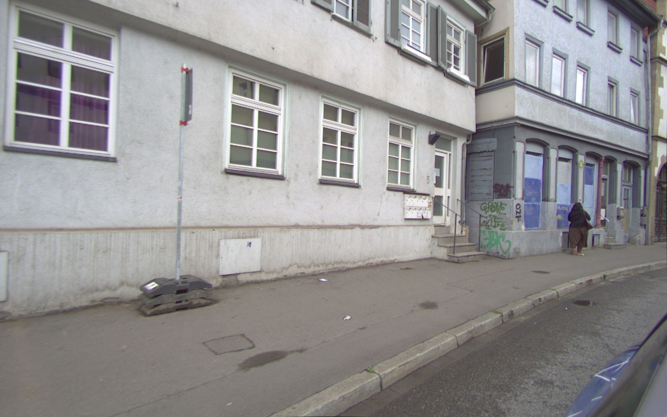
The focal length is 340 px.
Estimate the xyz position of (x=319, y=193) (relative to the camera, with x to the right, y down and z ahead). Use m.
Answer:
(-0.19, -0.20, 6.74)

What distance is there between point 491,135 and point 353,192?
578cm

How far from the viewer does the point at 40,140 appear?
14.2ft

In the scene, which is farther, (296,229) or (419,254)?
(419,254)

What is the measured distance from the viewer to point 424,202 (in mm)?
8949

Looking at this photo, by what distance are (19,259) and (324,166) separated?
4.75 m

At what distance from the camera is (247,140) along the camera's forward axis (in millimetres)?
5916

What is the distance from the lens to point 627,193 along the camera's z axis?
47.6 ft

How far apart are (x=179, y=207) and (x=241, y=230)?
3.25 ft

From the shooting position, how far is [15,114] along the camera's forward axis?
3.93 meters

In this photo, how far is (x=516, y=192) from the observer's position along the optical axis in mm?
9954

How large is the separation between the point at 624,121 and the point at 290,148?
48.0ft

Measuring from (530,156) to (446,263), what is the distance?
16.2ft

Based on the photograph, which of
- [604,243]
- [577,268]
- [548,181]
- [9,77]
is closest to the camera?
[9,77]

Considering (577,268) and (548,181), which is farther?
(548,181)

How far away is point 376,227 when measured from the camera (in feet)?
25.3

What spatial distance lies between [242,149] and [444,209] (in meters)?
6.50

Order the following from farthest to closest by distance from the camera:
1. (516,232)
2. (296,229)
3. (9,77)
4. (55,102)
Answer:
(516,232) → (296,229) → (55,102) → (9,77)

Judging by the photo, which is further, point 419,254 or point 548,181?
point 548,181

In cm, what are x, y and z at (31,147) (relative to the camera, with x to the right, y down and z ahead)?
(-348, -64, 402)

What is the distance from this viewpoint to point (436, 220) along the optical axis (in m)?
9.82

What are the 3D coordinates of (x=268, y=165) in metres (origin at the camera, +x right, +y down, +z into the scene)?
(-1.08, -0.67, 6.13)

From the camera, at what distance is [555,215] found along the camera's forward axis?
1103 cm
